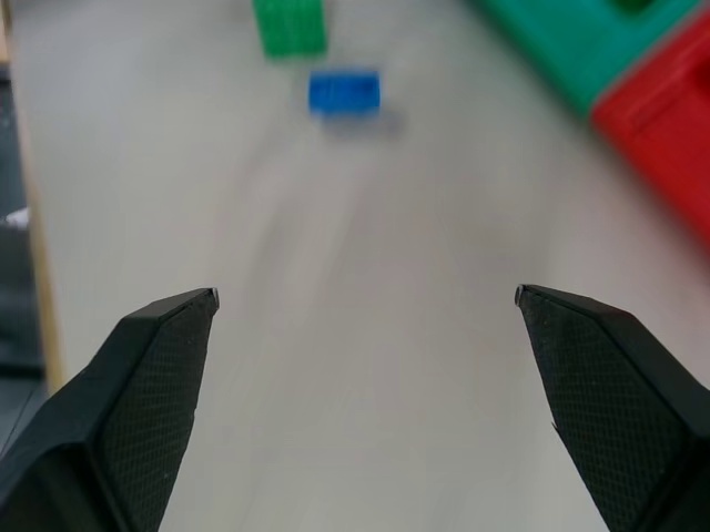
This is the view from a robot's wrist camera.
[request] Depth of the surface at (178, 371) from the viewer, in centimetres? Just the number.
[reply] 7.8
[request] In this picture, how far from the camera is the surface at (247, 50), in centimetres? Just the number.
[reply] 22.8
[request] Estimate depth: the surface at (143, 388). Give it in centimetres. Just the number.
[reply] 6.5
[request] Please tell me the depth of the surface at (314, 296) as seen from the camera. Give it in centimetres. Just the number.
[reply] 16.8
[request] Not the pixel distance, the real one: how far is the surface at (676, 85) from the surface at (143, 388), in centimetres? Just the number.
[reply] 18.7
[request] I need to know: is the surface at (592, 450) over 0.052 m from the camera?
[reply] yes
